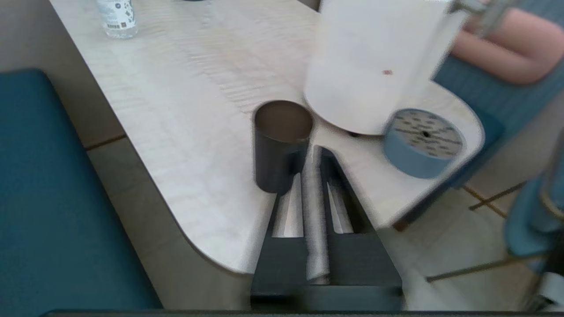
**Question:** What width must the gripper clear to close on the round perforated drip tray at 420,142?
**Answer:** 11.2 centimeters

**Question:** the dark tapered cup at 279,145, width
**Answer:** 6.8 centimeters

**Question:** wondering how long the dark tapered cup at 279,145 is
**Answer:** 12.8 centimeters

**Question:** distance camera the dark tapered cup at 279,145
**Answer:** 33.7 centimeters

